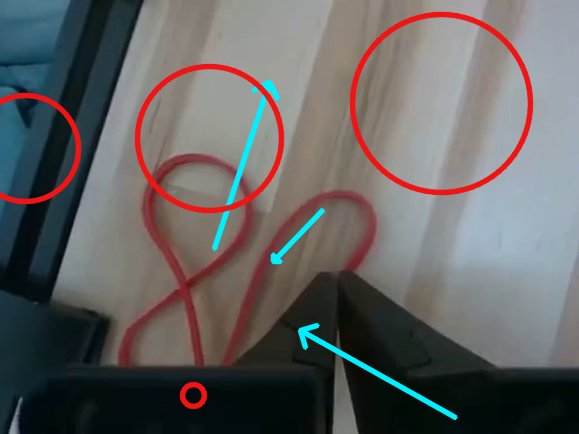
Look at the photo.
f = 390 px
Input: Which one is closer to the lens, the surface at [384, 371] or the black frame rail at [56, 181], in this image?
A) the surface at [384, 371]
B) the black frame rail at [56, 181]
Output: A)
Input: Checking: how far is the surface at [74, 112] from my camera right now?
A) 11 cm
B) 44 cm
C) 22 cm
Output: A)
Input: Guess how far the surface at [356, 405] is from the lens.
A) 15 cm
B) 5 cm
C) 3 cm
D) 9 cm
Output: D)
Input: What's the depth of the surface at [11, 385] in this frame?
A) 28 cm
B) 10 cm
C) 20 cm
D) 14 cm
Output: B)
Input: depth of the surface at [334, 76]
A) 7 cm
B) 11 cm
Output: B)
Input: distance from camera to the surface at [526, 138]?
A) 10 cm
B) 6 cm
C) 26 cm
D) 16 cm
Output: A)
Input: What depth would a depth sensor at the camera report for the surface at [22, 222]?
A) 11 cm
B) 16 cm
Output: A)
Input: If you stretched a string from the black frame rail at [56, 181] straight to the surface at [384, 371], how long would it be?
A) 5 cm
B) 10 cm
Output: B)
